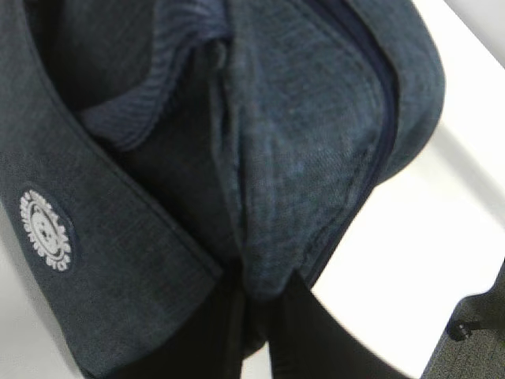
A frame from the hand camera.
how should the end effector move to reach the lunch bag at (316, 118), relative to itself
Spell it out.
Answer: Right by one centimetre, up by five centimetres and back by zero centimetres.
